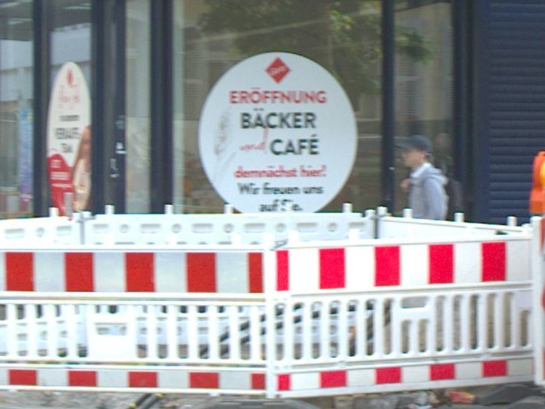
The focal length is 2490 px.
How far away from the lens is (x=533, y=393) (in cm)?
1598

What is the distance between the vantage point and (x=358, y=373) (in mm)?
15407

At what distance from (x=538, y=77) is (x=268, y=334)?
457 cm

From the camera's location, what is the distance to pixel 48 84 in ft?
78.9

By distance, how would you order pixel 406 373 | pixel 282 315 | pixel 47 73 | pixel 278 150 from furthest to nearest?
1. pixel 47 73
2. pixel 278 150
3. pixel 282 315
4. pixel 406 373

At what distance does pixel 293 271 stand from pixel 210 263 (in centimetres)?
64

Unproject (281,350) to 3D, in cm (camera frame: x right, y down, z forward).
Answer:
(6, 110, 1893)

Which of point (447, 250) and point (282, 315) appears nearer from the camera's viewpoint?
point (447, 250)

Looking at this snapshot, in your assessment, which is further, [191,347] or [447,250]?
[191,347]

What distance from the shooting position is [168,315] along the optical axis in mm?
18132

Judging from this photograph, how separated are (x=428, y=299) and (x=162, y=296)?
65.7 inches

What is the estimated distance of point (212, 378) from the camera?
50.7 feet

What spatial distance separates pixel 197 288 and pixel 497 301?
6.62 ft

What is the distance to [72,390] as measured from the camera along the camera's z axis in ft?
58.8

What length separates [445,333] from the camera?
634 inches

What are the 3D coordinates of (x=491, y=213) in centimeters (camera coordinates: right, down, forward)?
(171, 7, 1958)

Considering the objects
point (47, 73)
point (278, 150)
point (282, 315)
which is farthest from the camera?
point (47, 73)

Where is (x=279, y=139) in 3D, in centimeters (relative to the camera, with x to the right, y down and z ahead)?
(6, -53, 2068)

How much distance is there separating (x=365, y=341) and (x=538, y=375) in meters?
2.41

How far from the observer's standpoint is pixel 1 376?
15.8m

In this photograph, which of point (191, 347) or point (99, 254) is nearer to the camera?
point (99, 254)

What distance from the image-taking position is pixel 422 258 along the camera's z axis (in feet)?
51.2

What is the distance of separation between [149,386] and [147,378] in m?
0.05
